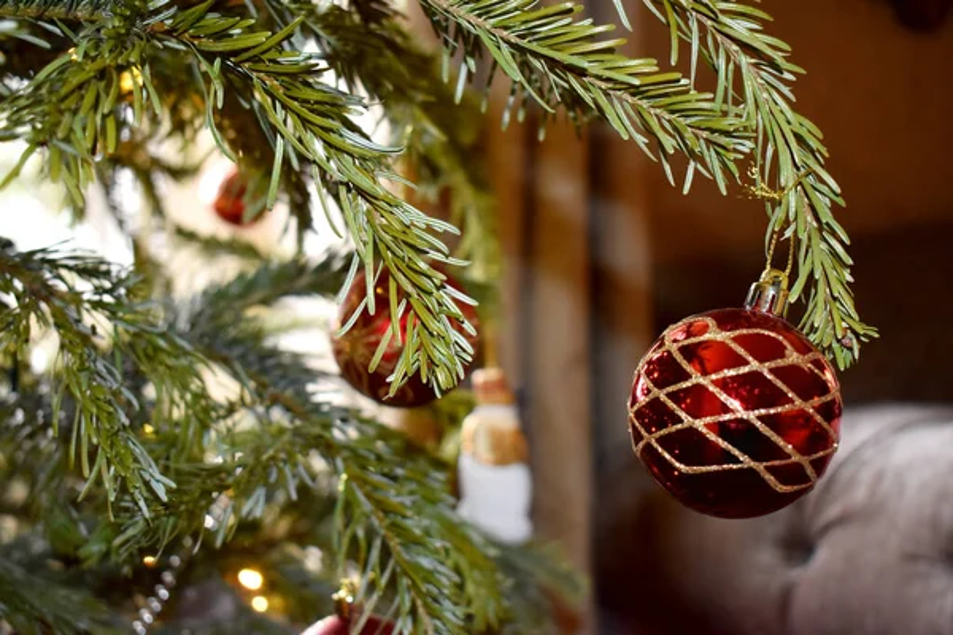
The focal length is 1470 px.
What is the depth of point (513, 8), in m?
0.454
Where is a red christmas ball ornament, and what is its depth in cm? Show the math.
Position in the image: (737, 407)
Opposite edges: (709, 511), (772, 270)
Span in the image = √((772 − 709)² + (511 − 270)²) = 249 px
Physical span ≈ 7.7 cm
Depth = focal length × physical span / span in the image = 1470 × 7.7 / 249 = 45.5 cm
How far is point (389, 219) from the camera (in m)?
0.436
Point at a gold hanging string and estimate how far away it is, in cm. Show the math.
Position in the image: (772, 199)
Opposite edges: (755, 165), (788, 277)
Span in the image = √((788 − 755)² + (277 − 165)²) = 117 px
Physical span ≈ 3.6 cm
Depth = focal length × physical span / span in the image = 1470 × 3.6 / 117 = 45.2 cm
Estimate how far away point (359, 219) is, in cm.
43.5
